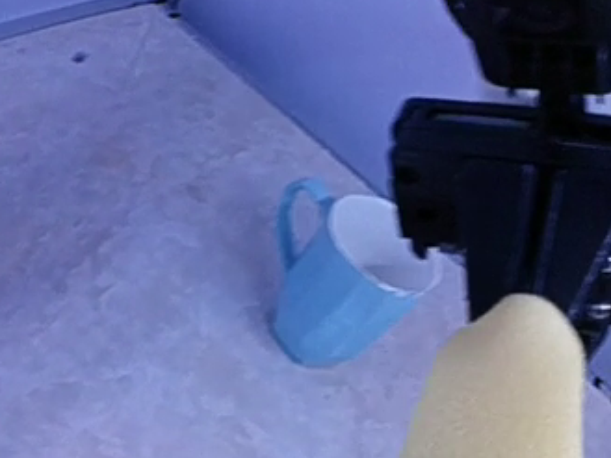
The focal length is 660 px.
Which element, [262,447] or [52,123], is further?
[52,123]

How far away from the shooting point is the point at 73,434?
1.149ft

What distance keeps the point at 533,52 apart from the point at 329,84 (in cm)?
61.1

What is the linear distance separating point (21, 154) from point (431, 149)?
0.386m

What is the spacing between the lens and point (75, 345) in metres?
0.389

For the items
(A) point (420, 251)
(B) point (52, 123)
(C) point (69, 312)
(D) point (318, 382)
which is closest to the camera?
(A) point (420, 251)

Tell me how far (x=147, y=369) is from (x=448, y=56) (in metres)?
0.440

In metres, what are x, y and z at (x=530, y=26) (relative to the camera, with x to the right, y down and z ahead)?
(0.047, -0.043, 0.130)

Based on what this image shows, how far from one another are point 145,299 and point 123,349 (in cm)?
4.6

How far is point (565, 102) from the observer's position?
0.173 m

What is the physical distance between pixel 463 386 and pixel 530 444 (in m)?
0.018

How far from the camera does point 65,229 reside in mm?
446

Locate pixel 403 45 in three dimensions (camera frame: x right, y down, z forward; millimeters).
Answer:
(103, -195, 672)

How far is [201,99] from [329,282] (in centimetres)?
29.3

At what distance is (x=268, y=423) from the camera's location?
16.50 inches

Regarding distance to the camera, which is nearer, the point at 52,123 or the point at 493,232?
the point at 493,232

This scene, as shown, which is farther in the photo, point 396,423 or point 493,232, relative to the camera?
point 396,423

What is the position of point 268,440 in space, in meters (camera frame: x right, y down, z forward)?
(-0.025, 0.137, 0.410)

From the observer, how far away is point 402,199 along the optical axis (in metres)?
0.196

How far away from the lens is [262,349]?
459 millimetres

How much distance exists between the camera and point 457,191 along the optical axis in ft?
0.557

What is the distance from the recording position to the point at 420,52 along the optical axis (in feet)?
2.185

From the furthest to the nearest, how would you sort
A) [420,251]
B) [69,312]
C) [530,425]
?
[69,312] > [420,251] > [530,425]
